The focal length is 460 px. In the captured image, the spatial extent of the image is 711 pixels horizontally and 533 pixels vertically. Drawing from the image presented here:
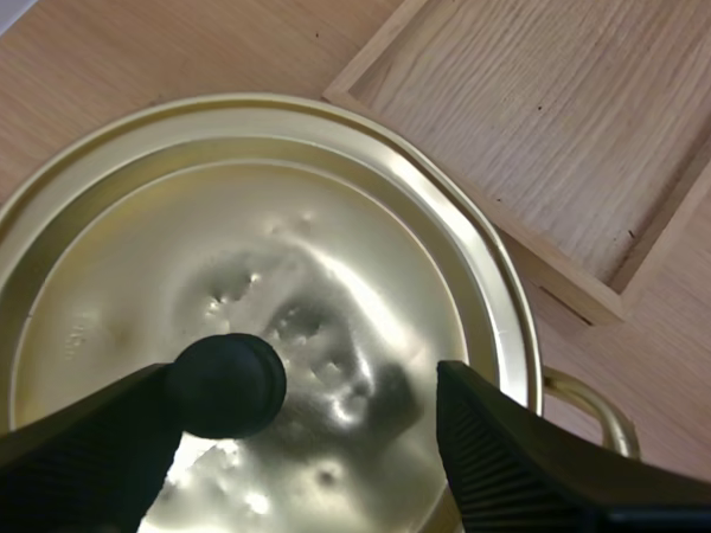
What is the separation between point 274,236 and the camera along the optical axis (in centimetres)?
13.8

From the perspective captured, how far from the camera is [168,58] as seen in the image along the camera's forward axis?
0.220 meters

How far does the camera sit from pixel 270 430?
0.423 feet

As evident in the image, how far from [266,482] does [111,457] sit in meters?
0.052

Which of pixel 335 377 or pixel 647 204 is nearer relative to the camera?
pixel 335 377

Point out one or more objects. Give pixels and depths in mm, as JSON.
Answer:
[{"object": "black round knob", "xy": [229, 386], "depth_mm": 104}, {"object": "lid", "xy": [325, 244], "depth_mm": 139}]

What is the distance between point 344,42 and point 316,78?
0.079ft

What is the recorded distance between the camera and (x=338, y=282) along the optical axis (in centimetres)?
13.6

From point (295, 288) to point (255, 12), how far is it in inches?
6.49

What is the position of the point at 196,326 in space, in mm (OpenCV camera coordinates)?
(-45, 17, 131)

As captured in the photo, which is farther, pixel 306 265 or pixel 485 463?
pixel 306 265

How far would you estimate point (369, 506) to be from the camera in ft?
0.425

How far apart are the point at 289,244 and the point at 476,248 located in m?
0.056

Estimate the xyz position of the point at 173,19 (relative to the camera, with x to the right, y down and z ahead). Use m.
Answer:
(-0.089, -0.121, 0.223)

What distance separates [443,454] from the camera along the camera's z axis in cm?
11.2

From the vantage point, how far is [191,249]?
0.136 meters

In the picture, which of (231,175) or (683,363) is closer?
(231,175)

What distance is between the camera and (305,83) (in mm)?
223
